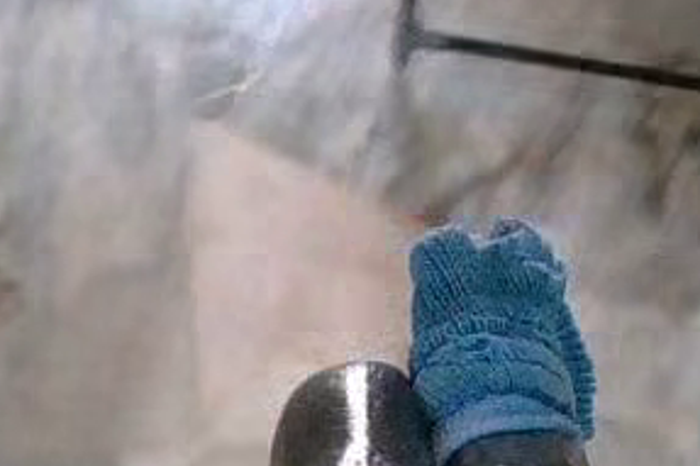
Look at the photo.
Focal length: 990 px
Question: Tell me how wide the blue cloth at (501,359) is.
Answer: ~1.6 cm

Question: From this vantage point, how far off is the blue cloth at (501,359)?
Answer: ~8.9 cm

